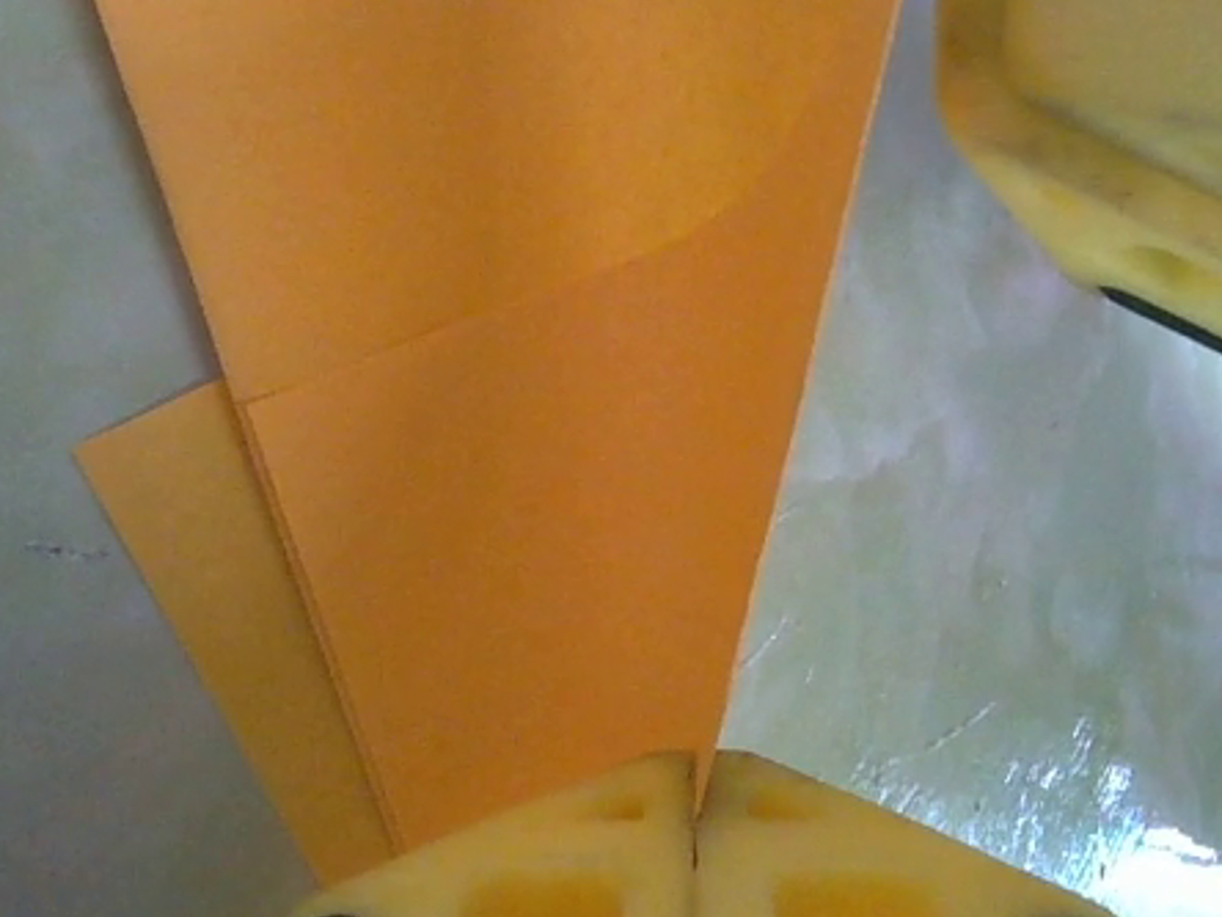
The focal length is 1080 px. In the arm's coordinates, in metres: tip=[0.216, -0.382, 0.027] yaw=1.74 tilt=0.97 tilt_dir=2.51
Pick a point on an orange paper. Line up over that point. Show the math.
Orange paper: pixel (496, 39)
Spot straight below the gripper: (590, 719)
Error right in the picture ~ -0.015 m
Error up in the picture ~ 0.063 m
Picture right, in the arm's axes = (cos(yaw), sin(yaw)) = (cos(1.74), sin(1.74)) = (-0.168, 0.986)
Picture up, in the arm's axes = (-sin(yaw), cos(yaw)) = (-0.986, -0.168)
Move = error right * picture right + error up * picture up = -0.015 * (-0.168, 0.986) + 0.063 * (-0.986, -0.168) = (-0.060, -0.025) m
Target = tip + move = (0.216, -0.382) + (-0.060, -0.025) = (0.156, -0.407) m
Length of the move = sqrt((-0.060)**2 + (-0.025)**2) = 0.065 m
Already lined up (within 0.02 m)? 0.065 >= 0.02, so no
